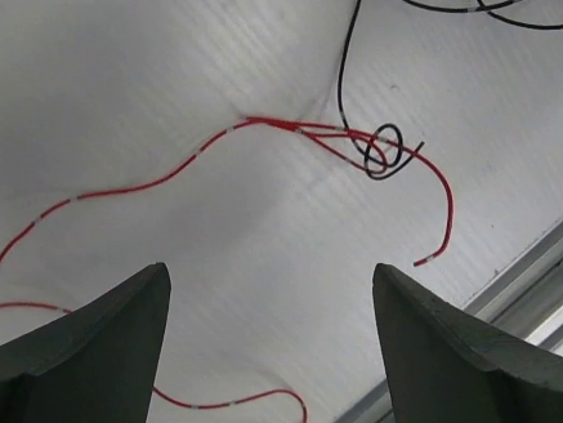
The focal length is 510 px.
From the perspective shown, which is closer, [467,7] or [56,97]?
[56,97]

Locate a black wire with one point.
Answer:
(343, 70)

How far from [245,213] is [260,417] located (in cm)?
10.1

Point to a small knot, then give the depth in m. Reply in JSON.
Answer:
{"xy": [387, 150], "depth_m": 0.207}

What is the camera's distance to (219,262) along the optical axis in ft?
0.669

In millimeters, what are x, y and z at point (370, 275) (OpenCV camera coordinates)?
(38, 29, 223)

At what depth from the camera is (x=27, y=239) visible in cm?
18.3

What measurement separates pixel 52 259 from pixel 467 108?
17.6 cm

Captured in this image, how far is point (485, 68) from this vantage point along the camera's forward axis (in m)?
0.206

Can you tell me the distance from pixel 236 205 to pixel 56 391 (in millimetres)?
130

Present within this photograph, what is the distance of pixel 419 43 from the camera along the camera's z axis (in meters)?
0.197

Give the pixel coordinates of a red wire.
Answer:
[132,188]

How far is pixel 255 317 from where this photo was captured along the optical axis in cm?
21.5

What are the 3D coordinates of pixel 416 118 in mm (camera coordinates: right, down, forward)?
(54, -38, 206)

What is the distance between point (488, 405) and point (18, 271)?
0.572ft

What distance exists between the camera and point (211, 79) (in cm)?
18.2

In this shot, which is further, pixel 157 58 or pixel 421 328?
pixel 157 58

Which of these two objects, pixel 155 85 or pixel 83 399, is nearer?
pixel 83 399

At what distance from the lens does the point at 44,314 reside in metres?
0.193

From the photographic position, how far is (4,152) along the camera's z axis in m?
0.173
